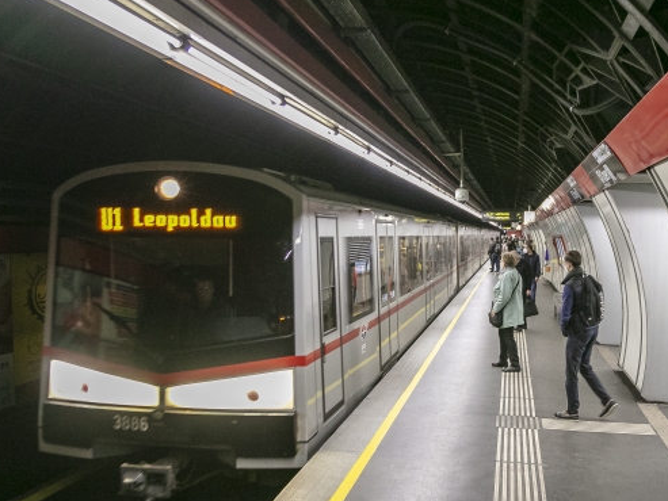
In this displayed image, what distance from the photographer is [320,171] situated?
12.4 meters

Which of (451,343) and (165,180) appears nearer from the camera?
(165,180)

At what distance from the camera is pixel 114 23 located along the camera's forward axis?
3031 mm

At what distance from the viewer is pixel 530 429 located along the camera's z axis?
6.89m

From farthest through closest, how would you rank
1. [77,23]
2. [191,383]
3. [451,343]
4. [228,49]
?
[451,343], [77,23], [191,383], [228,49]

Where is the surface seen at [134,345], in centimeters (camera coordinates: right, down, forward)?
(-144, 69, 538)

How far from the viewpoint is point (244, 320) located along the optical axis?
213 inches

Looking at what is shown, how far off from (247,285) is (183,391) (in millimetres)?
893

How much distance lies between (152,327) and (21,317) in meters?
2.16

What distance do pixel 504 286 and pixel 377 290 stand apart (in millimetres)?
1604

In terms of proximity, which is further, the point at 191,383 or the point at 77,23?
the point at 77,23

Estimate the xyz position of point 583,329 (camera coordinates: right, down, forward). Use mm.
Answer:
(2317, 753, 7185)

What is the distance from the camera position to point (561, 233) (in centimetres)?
1809

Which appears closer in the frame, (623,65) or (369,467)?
(369,467)

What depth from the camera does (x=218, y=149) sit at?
9.64m

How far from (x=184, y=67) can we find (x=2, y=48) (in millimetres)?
2877

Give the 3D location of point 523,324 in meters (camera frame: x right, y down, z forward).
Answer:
(2.32, 0.92, 9.42)

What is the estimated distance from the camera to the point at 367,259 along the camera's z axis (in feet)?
26.1

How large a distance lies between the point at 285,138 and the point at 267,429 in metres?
6.40

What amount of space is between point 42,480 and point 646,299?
21.2 ft

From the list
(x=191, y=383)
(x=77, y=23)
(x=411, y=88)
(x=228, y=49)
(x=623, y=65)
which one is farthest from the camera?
(x=411, y=88)

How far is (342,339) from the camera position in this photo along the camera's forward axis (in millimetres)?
6610

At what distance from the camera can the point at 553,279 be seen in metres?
24.0
